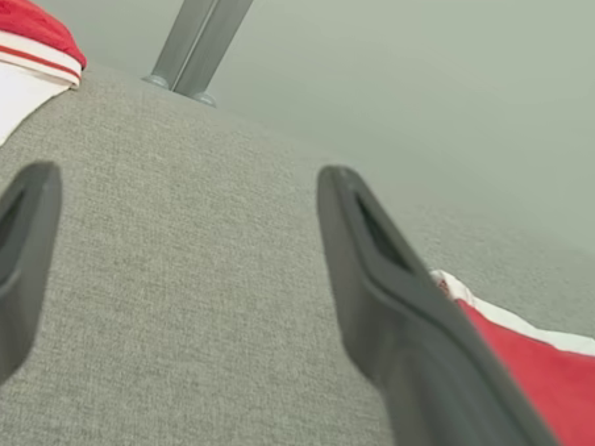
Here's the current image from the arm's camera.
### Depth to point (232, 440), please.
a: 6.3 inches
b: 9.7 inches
b: 9.7 inches

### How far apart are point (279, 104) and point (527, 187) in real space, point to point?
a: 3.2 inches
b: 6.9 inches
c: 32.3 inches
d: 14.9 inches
d: 14.9 inches

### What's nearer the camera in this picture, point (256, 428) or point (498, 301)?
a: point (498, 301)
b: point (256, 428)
b: point (256, 428)

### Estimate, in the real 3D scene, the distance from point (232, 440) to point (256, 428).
0.5 inches

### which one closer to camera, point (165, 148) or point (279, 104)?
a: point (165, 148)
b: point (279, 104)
a: point (165, 148)

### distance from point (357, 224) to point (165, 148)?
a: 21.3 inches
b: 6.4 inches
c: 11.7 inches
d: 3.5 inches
c: 11.7 inches

